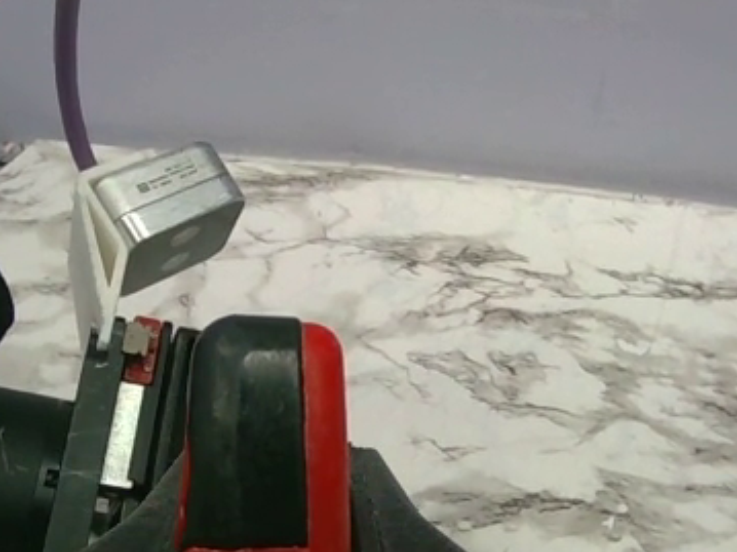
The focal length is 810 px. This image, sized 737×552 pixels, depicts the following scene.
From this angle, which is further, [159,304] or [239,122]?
[239,122]

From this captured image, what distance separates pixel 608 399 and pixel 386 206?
212mm

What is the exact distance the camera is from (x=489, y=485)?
13.93 inches

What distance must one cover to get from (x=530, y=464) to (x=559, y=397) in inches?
1.74

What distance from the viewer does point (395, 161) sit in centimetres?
58.2

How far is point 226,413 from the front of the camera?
0.284ft

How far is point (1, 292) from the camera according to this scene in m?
0.19

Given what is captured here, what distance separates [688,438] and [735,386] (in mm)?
41

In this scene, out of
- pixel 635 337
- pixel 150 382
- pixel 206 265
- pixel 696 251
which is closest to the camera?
pixel 150 382

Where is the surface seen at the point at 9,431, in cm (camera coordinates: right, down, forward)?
(-9.2, 4.0, 19.8)

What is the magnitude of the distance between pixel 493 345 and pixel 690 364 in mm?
96

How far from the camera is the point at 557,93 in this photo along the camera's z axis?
0.51 meters

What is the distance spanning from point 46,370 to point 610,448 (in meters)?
0.31

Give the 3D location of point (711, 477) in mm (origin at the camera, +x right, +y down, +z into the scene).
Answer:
(147, 86, 344)

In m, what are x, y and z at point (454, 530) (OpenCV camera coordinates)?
(0.037, 0.109, 0.338)

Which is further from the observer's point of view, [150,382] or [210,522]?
[150,382]

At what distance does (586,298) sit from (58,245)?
0.35 m

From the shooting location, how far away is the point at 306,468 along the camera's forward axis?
0.09m

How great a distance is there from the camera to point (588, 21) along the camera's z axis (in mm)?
475

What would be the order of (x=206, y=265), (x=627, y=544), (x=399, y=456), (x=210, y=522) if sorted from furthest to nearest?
(x=206, y=265) > (x=399, y=456) > (x=627, y=544) > (x=210, y=522)

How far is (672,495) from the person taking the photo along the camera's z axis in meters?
0.34

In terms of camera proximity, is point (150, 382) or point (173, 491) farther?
point (150, 382)

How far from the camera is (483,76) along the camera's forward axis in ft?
1.71
